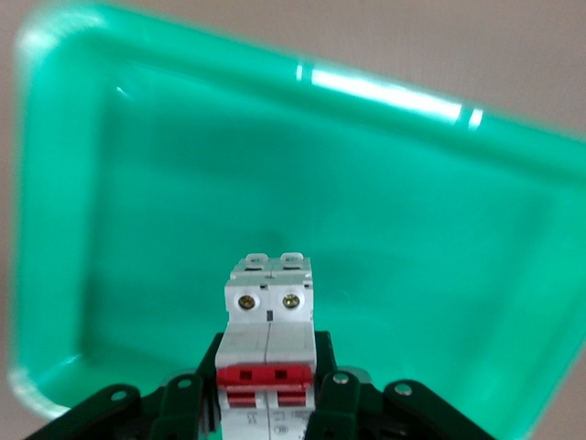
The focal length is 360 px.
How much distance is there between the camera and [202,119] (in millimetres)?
208

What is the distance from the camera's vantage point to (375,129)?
0.663 ft

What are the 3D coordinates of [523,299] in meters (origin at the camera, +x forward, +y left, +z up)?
(0.221, -0.144, -0.049)

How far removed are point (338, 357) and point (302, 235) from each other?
0.308 ft

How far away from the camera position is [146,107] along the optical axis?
0.682 feet

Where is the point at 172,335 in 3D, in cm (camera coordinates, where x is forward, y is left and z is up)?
(25.2, 8.7, -8.1)

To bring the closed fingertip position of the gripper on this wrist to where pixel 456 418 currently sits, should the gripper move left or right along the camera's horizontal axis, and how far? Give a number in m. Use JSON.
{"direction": "right", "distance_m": 0.054}

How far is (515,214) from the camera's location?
0.211m

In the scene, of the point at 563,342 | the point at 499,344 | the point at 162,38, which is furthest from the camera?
the point at 499,344

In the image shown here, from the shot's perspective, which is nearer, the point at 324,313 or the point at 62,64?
the point at 62,64

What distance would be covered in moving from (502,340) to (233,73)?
0.768ft

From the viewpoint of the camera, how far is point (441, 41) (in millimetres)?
188

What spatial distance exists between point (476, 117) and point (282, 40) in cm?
11.0

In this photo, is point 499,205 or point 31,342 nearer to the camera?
point 499,205

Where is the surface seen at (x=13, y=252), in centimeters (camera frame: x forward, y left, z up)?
(24.0, 19.3, -2.1)

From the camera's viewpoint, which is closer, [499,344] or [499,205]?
[499,205]

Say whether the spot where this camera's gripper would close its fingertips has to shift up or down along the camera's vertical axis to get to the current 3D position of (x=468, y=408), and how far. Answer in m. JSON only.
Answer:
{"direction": "down", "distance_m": 0.071}

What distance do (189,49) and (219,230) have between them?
0.105 meters

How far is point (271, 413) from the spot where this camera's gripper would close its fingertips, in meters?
0.038

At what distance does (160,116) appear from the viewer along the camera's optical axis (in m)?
0.209

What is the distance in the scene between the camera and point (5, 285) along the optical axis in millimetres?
248

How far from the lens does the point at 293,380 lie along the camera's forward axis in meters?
0.120

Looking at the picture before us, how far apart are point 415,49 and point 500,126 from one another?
0.061 m

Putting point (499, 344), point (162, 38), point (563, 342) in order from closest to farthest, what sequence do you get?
point (162, 38) < point (563, 342) < point (499, 344)

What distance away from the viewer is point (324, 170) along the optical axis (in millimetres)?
212

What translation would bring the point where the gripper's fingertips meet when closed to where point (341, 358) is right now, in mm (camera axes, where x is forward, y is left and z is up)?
(84, -44, -37)

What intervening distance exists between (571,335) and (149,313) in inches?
10.56
